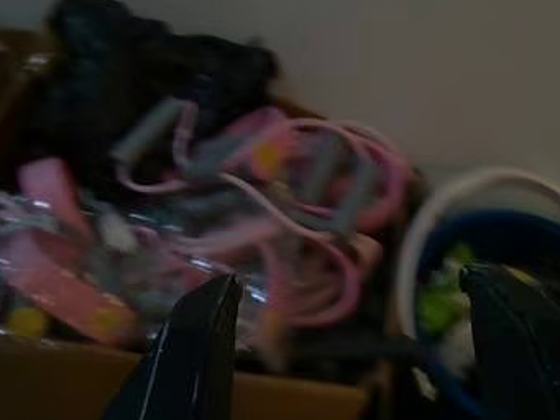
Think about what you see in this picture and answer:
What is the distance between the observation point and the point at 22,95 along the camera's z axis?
0.85 meters

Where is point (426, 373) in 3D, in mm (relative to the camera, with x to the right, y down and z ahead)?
(154, 171, 702)

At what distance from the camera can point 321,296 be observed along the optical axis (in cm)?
71.9

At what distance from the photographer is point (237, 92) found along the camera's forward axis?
33.48 inches

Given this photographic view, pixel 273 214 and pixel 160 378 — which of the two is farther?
pixel 273 214

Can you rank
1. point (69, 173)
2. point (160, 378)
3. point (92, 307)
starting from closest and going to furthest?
point (160, 378) → point (92, 307) → point (69, 173)

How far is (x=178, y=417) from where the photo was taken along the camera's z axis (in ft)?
0.25

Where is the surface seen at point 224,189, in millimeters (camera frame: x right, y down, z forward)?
(-61, -23, 742)

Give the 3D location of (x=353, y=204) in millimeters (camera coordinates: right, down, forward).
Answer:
(82, -7, 737)

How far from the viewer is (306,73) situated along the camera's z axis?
34.84 inches

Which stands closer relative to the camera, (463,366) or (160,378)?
(160,378)

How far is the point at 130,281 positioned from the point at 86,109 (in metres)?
0.23

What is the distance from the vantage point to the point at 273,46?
34.68 inches

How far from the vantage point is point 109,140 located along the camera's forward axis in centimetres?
79.2

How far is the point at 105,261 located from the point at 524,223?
49.9cm

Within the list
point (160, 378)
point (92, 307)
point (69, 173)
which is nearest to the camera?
point (160, 378)

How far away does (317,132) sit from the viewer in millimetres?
794

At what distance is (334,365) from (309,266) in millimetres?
112

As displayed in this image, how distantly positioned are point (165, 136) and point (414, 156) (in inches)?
13.00

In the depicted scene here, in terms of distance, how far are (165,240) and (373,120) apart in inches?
12.94

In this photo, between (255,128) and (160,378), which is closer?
(160,378)

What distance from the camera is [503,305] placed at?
0.10 meters

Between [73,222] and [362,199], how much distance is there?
0.31 metres
